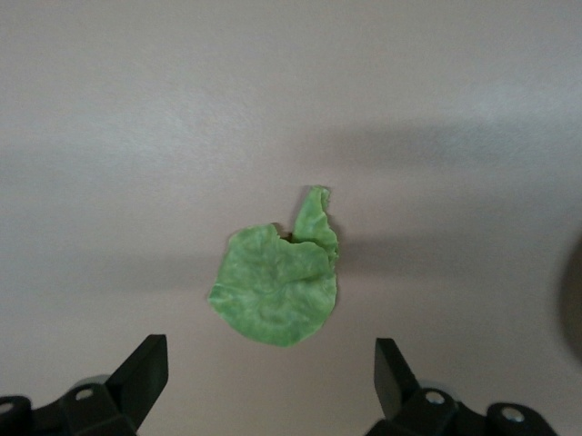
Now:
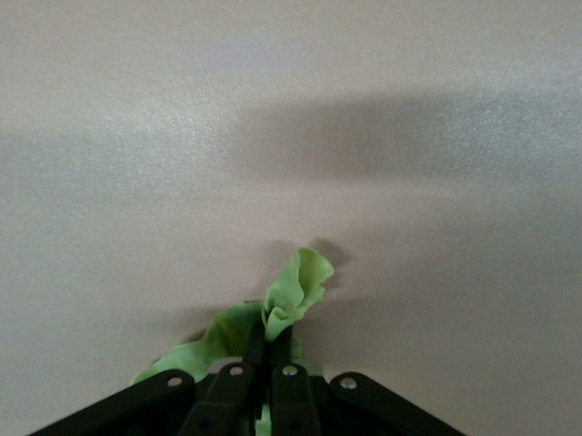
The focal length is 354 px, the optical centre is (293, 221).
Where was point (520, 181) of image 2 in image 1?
[430, 157]
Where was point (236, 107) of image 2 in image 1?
[285, 117]
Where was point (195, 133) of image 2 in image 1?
[263, 129]
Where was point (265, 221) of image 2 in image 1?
[298, 177]
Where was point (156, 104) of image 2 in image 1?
[243, 114]
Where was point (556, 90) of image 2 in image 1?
[445, 112]
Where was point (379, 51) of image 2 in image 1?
[358, 90]
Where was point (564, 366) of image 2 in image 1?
[456, 259]
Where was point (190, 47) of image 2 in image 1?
[263, 86]
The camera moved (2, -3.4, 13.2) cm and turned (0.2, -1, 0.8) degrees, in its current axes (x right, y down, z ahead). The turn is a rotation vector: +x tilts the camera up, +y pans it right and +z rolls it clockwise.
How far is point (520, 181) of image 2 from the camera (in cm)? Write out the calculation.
Same point in image 1: (430, 157)
Lens distortion: small
With the camera's turn undone = (430, 157) rotated by (-0.2, 1, -0.8) degrees = (436, 156)
Shift in x = 436 - 520 = -84 px
Pixels from centre = 436 - 293 = 143 px
Depth = (focal length × move right - pixels from centre × move ahead) / shift = (354 × 2 - 143 × 13.2) / (-84) = (708 - 1887.6) / (-84) = -1179.6 / (-84) = 14.0 cm
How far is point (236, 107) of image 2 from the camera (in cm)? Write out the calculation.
Same point in image 1: (285, 117)
Lens distortion: small
With the camera's turn undone = (285, 117) rotated by (-0.2, 1, -0.8) degrees = (290, 118)
Shift in x = 290 - 236 = 54 px
Pixels from centre = 290 - 293 = -3 px
Depth = (focal length × move right - pixels from centre × move ahead) / shift = (354 × 2 - (-3) × 13.2) / 54 = (708 - (-39.6)) / 54 = 747.6 / 54 = 13.8 cm
